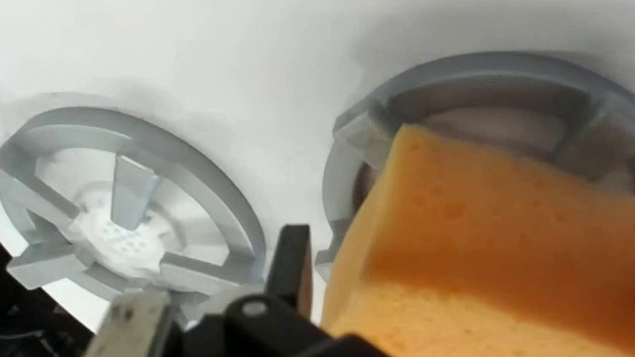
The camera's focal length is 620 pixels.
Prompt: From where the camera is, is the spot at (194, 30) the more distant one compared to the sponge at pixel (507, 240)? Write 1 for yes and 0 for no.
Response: 1

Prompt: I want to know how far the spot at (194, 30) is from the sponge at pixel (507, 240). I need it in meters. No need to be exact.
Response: 0.13m

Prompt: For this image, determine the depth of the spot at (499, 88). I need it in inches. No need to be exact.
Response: 7in

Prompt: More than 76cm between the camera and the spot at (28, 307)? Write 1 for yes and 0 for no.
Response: 1

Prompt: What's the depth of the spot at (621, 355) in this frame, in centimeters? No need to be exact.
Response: 14cm

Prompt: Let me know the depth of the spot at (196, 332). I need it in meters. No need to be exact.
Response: 0.12m

